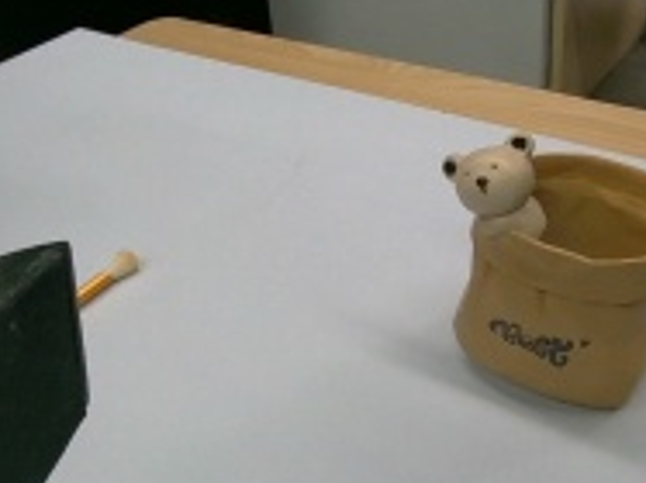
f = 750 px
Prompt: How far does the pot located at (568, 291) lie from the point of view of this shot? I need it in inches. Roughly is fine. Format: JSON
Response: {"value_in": 10}

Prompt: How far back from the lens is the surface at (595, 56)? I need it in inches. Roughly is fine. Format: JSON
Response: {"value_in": 69}

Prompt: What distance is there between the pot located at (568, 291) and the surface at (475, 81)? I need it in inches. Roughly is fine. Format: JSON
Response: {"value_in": 14}

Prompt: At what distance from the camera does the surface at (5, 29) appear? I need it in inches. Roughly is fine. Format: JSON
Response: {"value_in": 59}

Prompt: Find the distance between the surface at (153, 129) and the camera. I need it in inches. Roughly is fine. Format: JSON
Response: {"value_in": 21}

